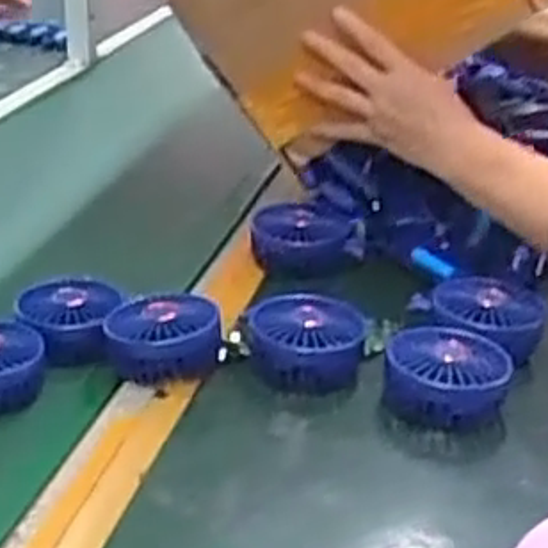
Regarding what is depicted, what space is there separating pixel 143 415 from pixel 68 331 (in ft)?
0.318

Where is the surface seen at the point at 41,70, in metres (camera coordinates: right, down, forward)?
(-0.333, -0.292, 1.574)

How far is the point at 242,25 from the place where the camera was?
97.6 centimetres

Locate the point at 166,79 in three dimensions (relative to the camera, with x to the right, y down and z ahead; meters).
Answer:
(-0.160, -0.288, 1.641)

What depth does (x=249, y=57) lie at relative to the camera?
1001 millimetres

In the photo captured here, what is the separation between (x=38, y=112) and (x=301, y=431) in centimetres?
78.9

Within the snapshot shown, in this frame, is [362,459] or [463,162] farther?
[463,162]

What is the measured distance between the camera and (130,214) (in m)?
1.142

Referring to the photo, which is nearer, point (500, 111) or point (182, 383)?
point (182, 383)

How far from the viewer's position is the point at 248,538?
0.662m

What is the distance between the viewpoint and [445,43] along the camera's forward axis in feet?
3.095

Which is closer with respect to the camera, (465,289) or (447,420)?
(447,420)

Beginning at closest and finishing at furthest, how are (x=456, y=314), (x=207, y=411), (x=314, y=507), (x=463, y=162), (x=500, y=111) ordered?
1. (x=314, y=507)
2. (x=207, y=411)
3. (x=456, y=314)
4. (x=463, y=162)
5. (x=500, y=111)

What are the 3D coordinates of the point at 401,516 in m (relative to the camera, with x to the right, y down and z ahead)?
(0.080, 0.153, 0.698)

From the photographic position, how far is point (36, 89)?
1.478m

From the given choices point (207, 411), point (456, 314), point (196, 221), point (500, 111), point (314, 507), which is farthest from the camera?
point (500, 111)

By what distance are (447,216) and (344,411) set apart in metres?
0.284

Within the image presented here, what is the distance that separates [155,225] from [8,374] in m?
0.421

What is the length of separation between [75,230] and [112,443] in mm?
421

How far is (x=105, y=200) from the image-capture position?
1.133 metres

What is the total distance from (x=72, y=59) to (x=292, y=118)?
0.650m

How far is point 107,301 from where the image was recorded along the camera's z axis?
84.1cm

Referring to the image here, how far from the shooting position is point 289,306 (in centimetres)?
84.2
